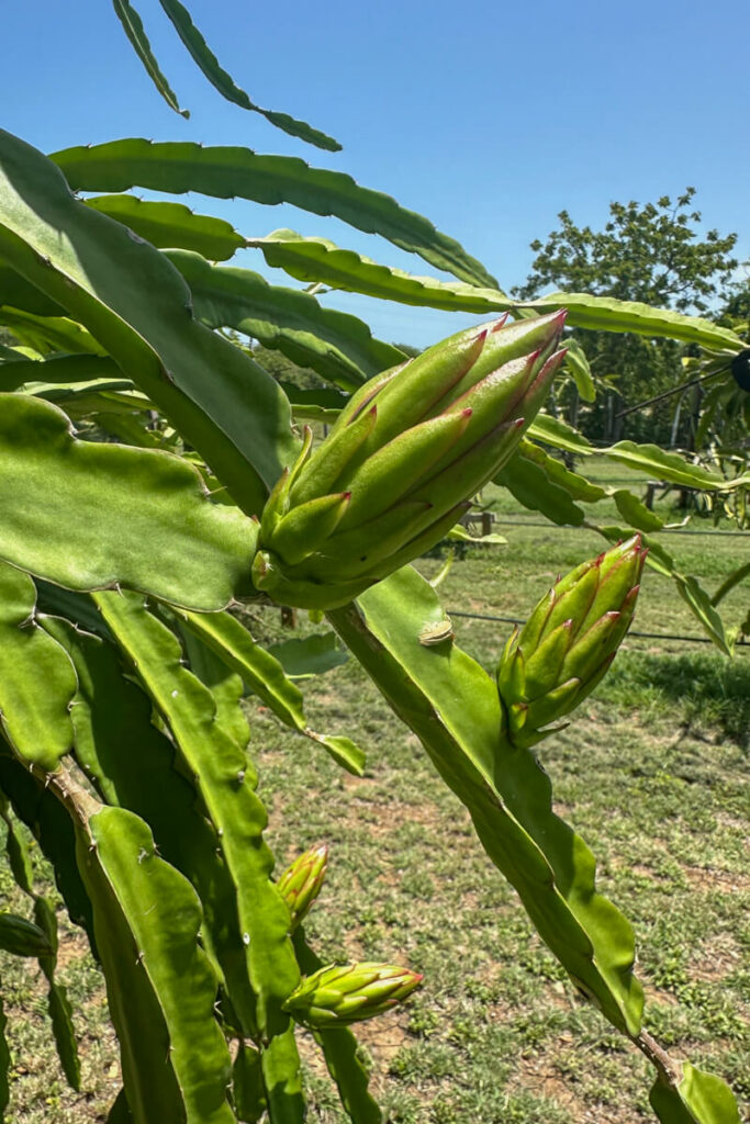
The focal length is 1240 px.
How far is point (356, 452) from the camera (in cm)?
40.6
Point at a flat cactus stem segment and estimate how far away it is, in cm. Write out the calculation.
Pixel: (497, 788)
Edge pixels: (372, 589), (639, 1027)
Apparent size = sqrt((639 - 372)^2 + (1027 - 589)^2) = 513 px
Actual size ≈ 20.9 cm
Depth = focal length * actual size / apparent size = 1240 * 20.9 / 513 = 50.5 cm
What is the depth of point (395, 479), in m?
0.40
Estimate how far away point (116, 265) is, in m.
0.52
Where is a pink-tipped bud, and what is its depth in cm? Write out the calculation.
Pixel: (569, 641)
Edge pixels: (508, 735), (639, 535)
Apparent size = sqrt((639 - 508)^2 + (735 - 535)^2) = 239 px
Actual size ≈ 9.6 cm
Depth = focal length * actual size / apparent size = 1240 * 9.6 / 239 = 49.8 cm
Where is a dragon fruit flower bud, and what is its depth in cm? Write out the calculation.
Pixel: (404, 461)
Edge pixels: (265, 592), (563, 313)
Apparent size = sqrt((563 - 265)^2 + (592 - 313)^2) = 408 px
Actual size ≈ 13.4 cm
Depth = focal length * actual size / apparent size = 1240 * 13.4 / 408 = 40.7 cm
